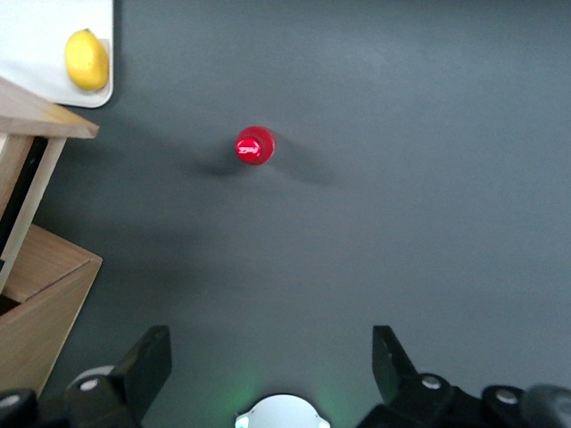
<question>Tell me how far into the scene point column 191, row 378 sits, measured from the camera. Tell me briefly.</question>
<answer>Estimated at 674 mm.</answer>
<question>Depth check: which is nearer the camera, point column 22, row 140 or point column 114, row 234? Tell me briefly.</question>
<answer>Pretty sure it's point column 22, row 140.</answer>
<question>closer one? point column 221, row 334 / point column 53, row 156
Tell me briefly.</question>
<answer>Point column 53, row 156 is the nearer one.</answer>
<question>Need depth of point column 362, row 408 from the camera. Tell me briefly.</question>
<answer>Its depth is about 699 mm.</answer>
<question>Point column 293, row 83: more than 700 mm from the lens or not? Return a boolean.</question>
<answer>false</answer>
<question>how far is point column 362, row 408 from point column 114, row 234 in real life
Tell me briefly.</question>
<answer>Close to 593 mm.</answer>
